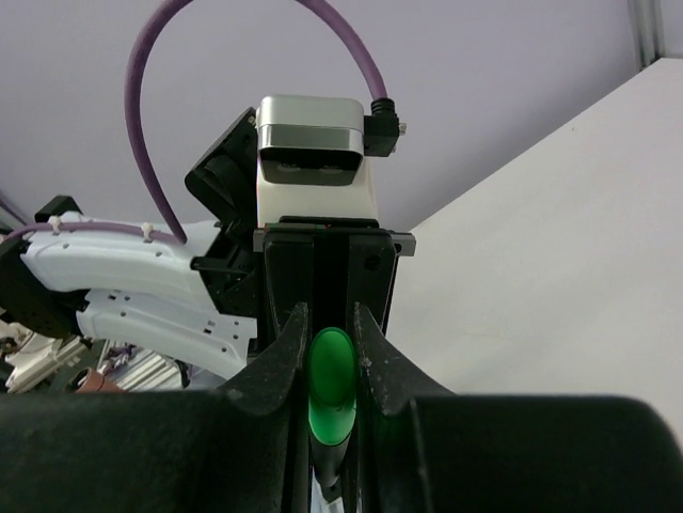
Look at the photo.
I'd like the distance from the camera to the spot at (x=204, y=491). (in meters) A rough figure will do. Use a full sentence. The spot at (x=204, y=491) is at a depth of 0.03 meters.
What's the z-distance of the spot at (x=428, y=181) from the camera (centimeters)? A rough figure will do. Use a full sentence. Seen from the camera, the spot at (x=428, y=181) lies at a depth of 77 centimeters.
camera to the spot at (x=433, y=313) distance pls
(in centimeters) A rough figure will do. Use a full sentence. The distance from the camera to the spot at (x=433, y=313) is 57 centimeters.
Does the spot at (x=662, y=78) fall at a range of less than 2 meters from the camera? yes
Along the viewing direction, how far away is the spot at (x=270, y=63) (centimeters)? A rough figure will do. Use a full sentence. From where the picture was taken, the spot at (x=270, y=63) is about 62 centimeters away.
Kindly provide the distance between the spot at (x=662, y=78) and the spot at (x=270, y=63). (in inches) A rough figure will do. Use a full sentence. Measured point to point, the spot at (x=662, y=78) and the spot at (x=270, y=63) are 24 inches apart.
